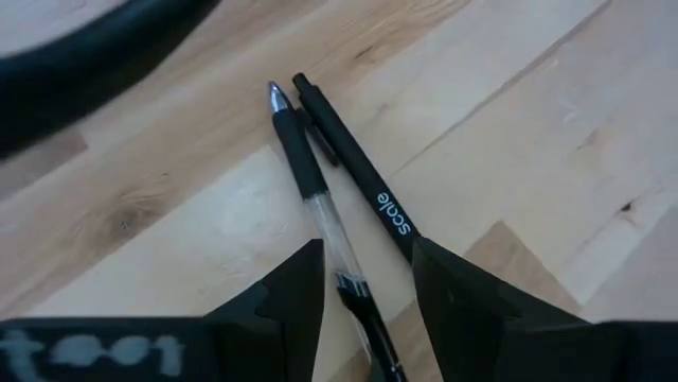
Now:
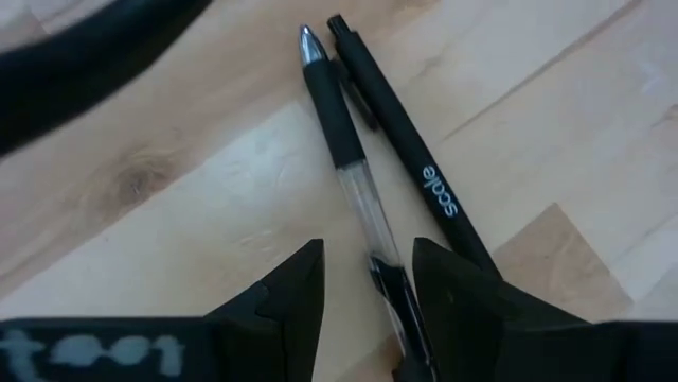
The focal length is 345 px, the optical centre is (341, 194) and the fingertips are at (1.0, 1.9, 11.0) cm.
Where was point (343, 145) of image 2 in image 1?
[309, 178]
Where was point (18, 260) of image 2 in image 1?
[16, 295]
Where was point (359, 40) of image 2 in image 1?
[319, 92]
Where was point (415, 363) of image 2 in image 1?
[382, 371]
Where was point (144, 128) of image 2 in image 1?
[135, 173]
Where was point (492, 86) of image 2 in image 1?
[436, 124]
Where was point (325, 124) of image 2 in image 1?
[292, 162]
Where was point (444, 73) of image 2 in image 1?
[395, 115]
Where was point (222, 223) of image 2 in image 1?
[204, 252]
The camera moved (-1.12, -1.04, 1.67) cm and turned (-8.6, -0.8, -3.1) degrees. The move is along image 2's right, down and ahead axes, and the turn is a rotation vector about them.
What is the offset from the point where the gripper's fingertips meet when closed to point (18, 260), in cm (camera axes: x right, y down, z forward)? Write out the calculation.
Match in image 1: (16, 295)
Lens distortion: small
Corrected for the turn = (16, 295) rotated by (8.6, 0.8, 3.1) degrees = (30, 223)
Parallax in y = 223 - 260 = -37 px
Pixels from centre = 223 - 194 = 29 px
Depth = (focal length * move down - pixels from centre * move ahead) / parallax = (345 * (-1.04) - 29 * 1.67) / (-37) = (-358.8 - 48.43) / (-37) = -407.23 / (-37) = 11.0 cm
Right of the camera = (x - centre x) * depth / focal length = (18 - 341) * 11.0 / 345 = -10.3 cm
Down from the camera = (y - centre y) * depth / focal length = (260 - 194) * 11.0 / 345 = 2.1 cm
From the fingertips = (right, down, depth) - fingertips = (-10.3, 2.1, 11.0) - (1.0, 1.9, 11.0) = (-11.3, 0.2, 0.0) cm
Between the fingers? no
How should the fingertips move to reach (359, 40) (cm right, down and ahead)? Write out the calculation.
Match in image 1: (319, 92)
Lens distortion: small
Corrected for the turn = (319, 92) rotated by (8.6, 0.8, 3.1) degrees = (330, 32)
Parallax in x = 330 - 359 = -29 px
Pixels from centre = 330 - 341 = -11 px
Depth = (focal length * move right - pixels from centre * move ahead) / parallax = (345 * (-1.12) - (-11) * 1.67) / (-29) = (-386.4 - (-18.37)) / (-29) = -368.03 / (-29) = 12.7 cm
Right of the camera = (x - centre x) * depth / focal length = (359 - 341) * 12.7 / 345 = 0.7 cm
Down from the camera = (y - centre y) * depth / focal length = (40 - 194) * 12.7 / 345 = -5.7 cm
From the fingertips = (right, down, depth) - fingertips = (0.7, -5.7, 12.7) - (1.0, 1.9, 11.0) = (-0.3, -7.6, 1.7) cm
Between the fingers? no
